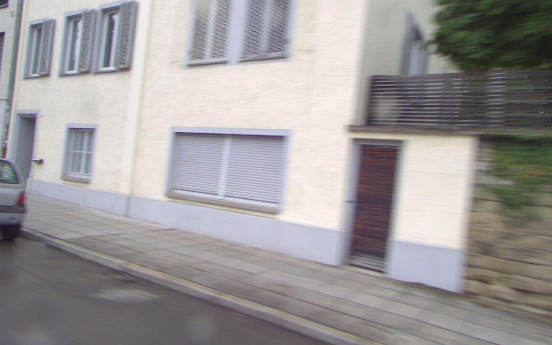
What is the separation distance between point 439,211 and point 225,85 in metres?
5.30

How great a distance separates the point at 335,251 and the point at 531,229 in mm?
3128

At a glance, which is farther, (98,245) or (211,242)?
(211,242)

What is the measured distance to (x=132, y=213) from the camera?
34.9ft

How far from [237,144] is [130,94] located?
150 inches

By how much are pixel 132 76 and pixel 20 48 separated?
6.15 m

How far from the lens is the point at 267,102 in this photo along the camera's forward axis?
869 centimetres

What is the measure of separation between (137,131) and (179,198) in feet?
7.77

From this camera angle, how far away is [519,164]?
20.2ft

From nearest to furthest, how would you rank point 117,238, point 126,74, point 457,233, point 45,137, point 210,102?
point 457,233 < point 117,238 < point 210,102 < point 126,74 < point 45,137

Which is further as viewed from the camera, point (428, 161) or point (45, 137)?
point (45, 137)

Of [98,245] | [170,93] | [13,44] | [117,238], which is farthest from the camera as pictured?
[13,44]

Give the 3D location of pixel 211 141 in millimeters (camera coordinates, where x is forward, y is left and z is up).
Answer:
(9639, 1507, 703)

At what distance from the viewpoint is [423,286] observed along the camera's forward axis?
6.58 metres

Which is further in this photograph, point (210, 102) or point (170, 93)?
point (170, 93)

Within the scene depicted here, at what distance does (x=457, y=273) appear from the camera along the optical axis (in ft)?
20.8

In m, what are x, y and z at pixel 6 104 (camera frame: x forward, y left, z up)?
(14.37, 9.21, 2.23)

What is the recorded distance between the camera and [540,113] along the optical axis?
6494 millimetres

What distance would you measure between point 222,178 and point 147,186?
7.82 feet

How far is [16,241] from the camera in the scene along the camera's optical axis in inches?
294

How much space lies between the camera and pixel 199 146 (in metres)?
9.83

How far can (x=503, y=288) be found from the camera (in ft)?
19.9

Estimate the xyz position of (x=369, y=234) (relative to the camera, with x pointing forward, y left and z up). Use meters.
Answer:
(7.44, -1.71, -1.09)
